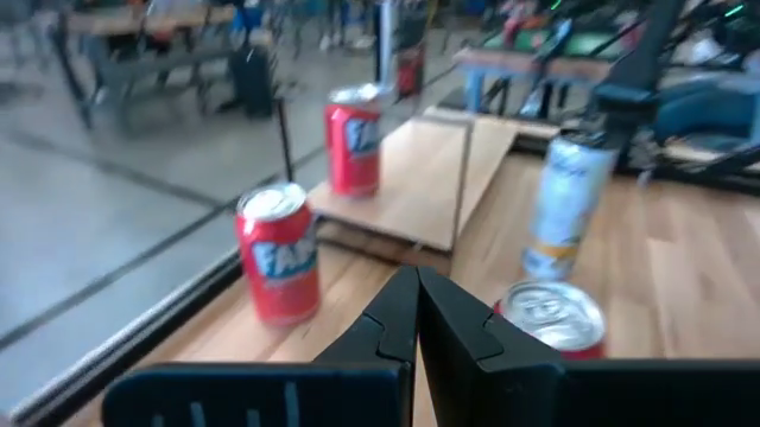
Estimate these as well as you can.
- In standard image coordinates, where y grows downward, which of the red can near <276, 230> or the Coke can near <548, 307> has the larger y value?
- The Coke can
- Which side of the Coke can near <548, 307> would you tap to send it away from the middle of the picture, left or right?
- Left
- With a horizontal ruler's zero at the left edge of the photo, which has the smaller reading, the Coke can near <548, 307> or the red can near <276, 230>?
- The red can
